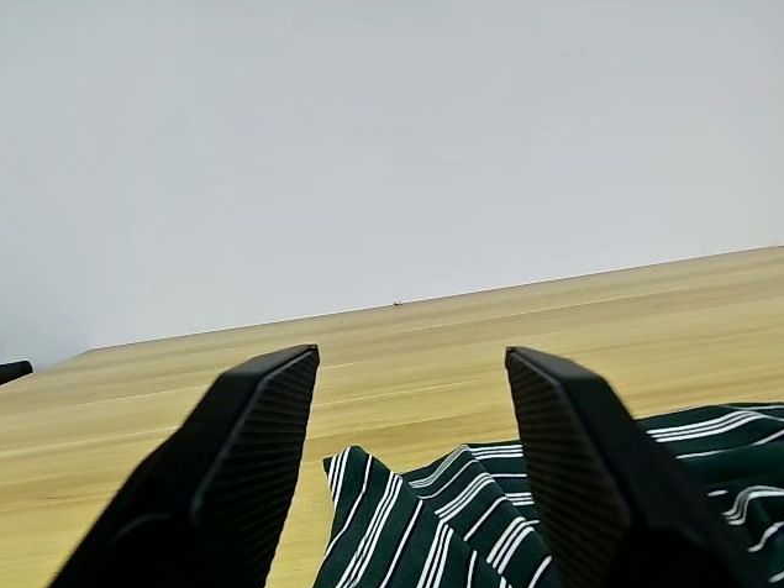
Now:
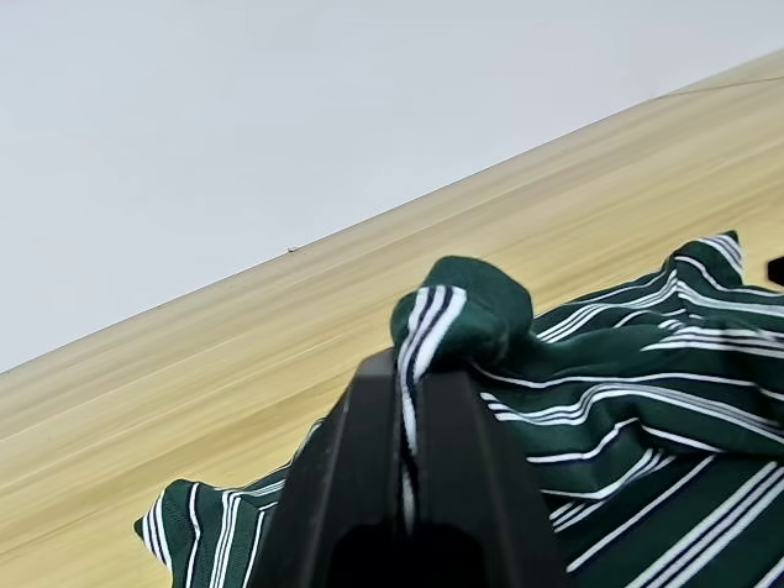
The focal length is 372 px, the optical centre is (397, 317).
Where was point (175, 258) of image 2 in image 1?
[300, 287]
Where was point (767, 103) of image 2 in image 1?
out of view
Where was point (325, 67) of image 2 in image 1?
[472, 163]
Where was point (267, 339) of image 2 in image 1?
[385, 370]
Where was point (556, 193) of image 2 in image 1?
[679, 308]
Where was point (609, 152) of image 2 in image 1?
[732, 284]
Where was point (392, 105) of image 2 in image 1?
[520, 203]
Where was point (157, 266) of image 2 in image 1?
[284, 289]
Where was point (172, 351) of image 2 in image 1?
hidden
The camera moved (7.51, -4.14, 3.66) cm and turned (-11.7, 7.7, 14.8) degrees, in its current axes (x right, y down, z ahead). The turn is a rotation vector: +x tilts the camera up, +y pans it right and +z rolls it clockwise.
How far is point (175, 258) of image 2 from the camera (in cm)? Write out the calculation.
Match in image 1: (300, 287)
Lens distortion: small
With the camera's turn undone = (300, 287) rotated by (11.7, -7.7, -14.8) degrees = (225, 241)
Parallax in x = 225 − 175 = 50 px
Pixels from centre = 225 − 397 = -172 px
Depth = (focal length × move right − pixels from centre × move ahead) / parallax = (372 × 7.51 − (-172) × 3.66) / 50 = (2793.72 − (-629.52)) / 50 = 3423.24 / 50 = 68.5 cm
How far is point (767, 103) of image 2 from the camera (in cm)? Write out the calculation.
Match in image 1: out of view, so can't triangulate
Depth by eye ≈ 51.8 cm
